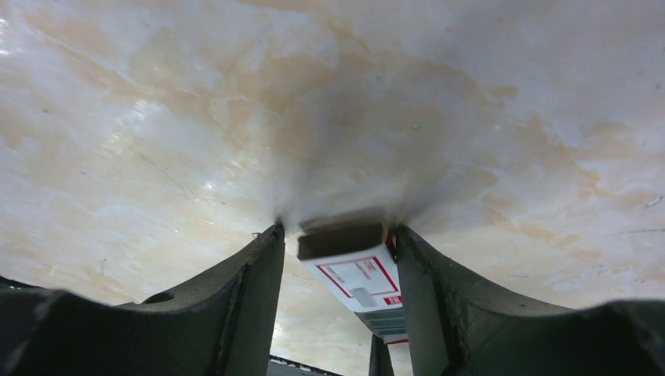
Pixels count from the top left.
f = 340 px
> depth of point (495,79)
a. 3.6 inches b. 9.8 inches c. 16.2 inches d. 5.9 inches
a. 3.6 inches
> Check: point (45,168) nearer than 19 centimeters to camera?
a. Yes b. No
a. Yes
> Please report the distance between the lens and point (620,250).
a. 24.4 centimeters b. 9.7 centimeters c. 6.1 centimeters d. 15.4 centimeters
d. 15.4 centimeters
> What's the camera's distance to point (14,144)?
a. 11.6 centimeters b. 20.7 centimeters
a. 11.6 centimeters
